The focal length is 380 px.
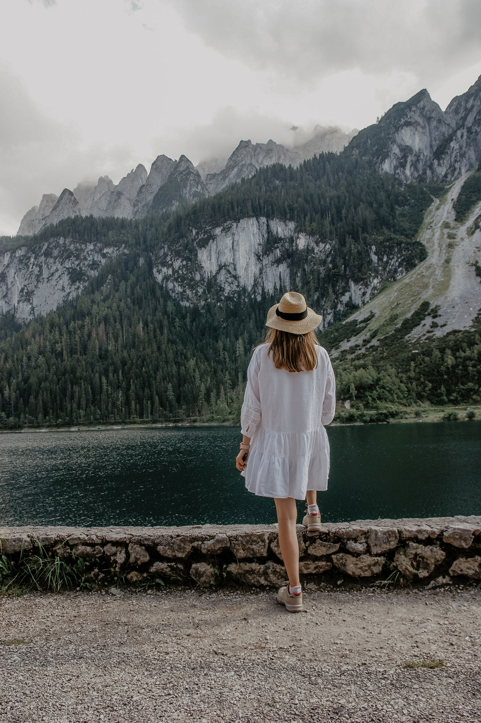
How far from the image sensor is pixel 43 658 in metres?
2.99

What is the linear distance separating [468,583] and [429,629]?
1.05 meters

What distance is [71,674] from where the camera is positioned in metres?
2.75

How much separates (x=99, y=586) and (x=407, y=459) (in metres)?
38.4

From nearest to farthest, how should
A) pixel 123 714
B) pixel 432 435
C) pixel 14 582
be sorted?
pixel 123 714 < pixel 14 582 < pixel 432 435

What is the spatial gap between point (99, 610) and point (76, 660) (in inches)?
35.2

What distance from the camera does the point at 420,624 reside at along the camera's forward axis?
3.22 metres

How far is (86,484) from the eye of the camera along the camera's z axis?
3591cm

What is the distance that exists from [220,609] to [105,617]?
110cm

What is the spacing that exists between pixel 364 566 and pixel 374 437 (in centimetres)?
5382

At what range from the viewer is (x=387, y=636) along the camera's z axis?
305cm

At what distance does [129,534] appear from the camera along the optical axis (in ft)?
15.0

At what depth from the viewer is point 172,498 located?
97.4ft

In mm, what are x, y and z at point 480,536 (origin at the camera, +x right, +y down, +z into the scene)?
(2504, 1826, 3994)

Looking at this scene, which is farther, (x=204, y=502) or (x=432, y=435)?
(x=432, y=435)

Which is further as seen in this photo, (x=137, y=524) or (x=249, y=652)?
(x=137, y=524)

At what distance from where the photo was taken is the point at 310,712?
2.21 meters

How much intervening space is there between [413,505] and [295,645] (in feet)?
82.8

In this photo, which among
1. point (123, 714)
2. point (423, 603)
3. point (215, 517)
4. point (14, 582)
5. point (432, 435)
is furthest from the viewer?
point (432, 435)

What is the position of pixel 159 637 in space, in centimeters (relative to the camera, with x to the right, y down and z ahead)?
(-67, 231, 319)

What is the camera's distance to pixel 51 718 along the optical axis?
2.30 m

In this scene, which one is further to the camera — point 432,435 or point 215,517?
point 432,435

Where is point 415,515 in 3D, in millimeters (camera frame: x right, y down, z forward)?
(10518, 9249, 22938)
